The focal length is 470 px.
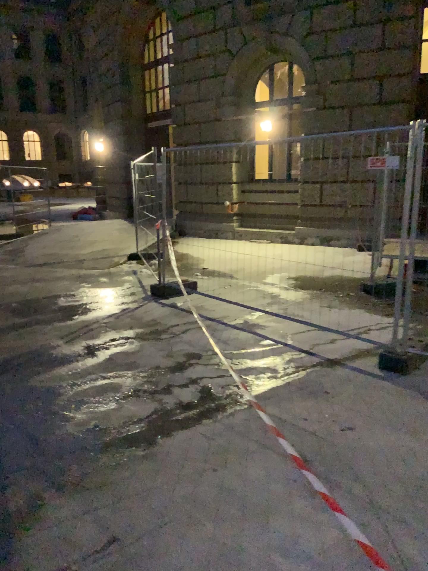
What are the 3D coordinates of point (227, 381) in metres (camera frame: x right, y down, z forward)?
(0.11, 0.79, 3.68)

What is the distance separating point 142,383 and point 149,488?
130 centimetres

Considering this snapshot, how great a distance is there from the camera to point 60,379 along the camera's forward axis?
12.2 ft

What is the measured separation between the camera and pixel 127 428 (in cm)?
298

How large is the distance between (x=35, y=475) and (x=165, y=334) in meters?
2.31

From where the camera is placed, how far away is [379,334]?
13.7 feet

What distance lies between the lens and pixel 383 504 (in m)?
2.27

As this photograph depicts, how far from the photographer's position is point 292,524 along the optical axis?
7.01ft

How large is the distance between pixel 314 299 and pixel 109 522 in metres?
3.11

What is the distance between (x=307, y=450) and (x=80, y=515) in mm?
1276

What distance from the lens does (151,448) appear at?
2.75m

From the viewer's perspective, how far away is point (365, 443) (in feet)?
9.14

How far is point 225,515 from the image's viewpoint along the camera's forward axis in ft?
7.19

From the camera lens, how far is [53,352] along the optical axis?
4.28 meters

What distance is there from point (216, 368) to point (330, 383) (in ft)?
3.04

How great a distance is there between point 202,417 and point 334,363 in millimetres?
1392

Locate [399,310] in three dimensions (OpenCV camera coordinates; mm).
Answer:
(1522, 252, 3881)

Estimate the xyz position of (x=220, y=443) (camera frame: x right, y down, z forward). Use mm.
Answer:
(45, 973, 2805)
